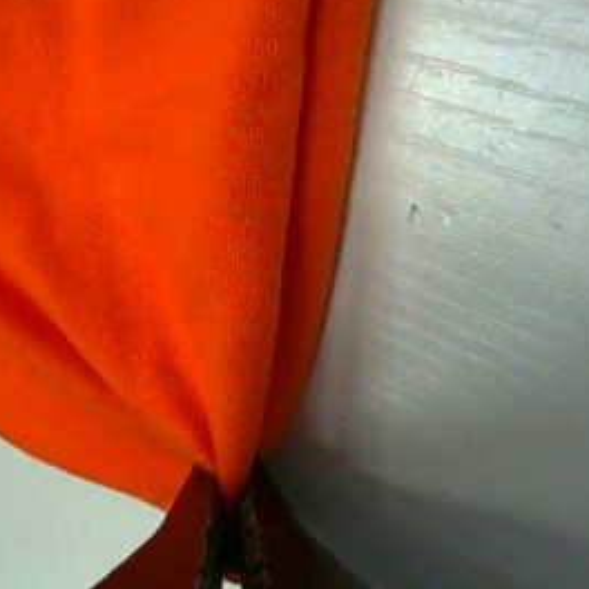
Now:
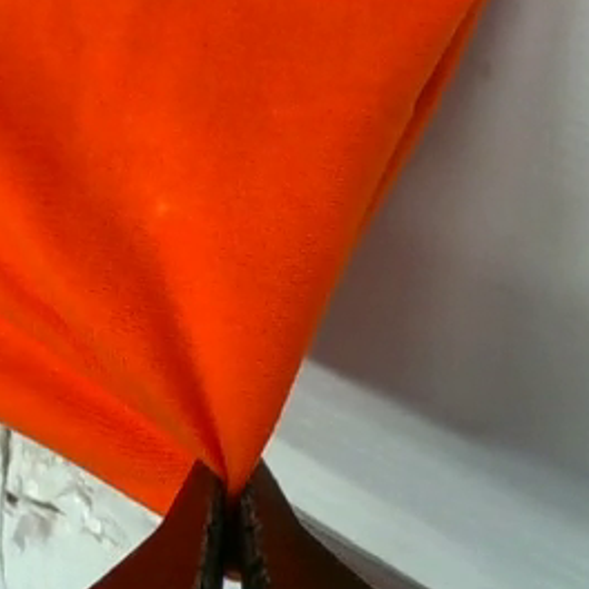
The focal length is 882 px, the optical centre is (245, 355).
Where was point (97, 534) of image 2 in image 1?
out of view
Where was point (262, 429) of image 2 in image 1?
moved
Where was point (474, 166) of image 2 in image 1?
hidden
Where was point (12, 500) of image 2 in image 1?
out of view
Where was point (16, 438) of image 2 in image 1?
out of view
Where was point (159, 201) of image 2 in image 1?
out of view
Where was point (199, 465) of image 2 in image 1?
on the gripper
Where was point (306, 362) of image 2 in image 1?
out of view
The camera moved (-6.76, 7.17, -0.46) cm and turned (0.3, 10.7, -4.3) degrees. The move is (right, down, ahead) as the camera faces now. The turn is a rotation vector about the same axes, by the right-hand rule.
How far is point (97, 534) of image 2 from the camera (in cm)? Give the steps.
Same point in image 1: out of view, so can't triangulate
Depth ~ 25.1 cm
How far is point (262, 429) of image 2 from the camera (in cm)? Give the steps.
Same point in image 1: it moved, so can't triangulate
Depth ~ 13.6 cm
